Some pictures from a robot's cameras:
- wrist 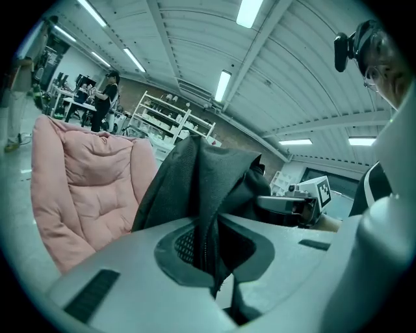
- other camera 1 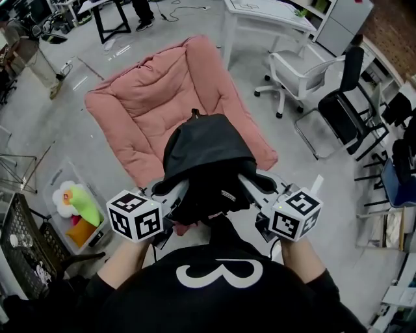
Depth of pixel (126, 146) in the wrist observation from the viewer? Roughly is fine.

It's about 45cm away.

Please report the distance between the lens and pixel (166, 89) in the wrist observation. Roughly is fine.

Approximately 320cm.

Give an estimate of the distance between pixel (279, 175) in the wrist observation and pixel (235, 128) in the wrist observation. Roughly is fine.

It's about 294cm.

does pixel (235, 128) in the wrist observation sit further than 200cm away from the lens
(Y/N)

Y

